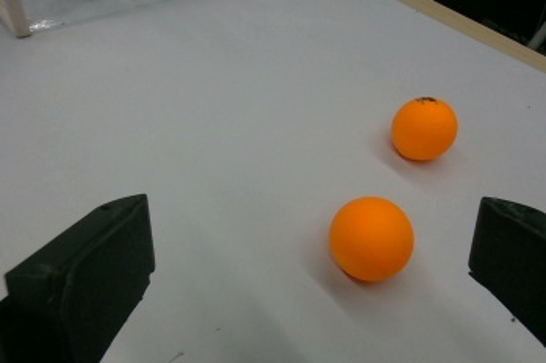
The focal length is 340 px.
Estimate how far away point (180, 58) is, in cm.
26.7
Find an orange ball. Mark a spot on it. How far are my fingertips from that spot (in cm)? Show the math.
Where the fingertips would meet: at (309, 207), depth: about 11.2 cm
Orange ball: at (371, 237), depth: about 15.0 cm
Ahead = object depth - fingertip depth = 15.0 - 11.2 = 3.8 cm
Right of the fingertips: about 3.0 cm
Down from the fingertips: about 1.6 cm
Distance = sqrt(ahead^2 + right^2 + down^2) = sqrt(3.8^2 + 3.0^2 + 1.6^2) = 5.1 cm
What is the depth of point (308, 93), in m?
0.258
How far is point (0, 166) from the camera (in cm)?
18.8
